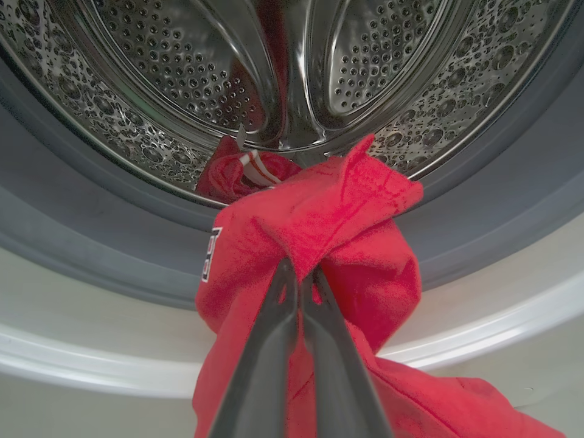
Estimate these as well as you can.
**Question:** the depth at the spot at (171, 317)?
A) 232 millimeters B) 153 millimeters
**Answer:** B

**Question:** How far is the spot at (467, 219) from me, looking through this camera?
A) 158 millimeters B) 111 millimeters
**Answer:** A

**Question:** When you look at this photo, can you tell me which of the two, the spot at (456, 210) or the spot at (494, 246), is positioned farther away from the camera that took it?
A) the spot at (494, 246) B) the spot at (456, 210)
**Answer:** B

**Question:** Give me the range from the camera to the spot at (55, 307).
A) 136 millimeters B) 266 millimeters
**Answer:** A

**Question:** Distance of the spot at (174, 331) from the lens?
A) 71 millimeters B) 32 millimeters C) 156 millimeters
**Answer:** C

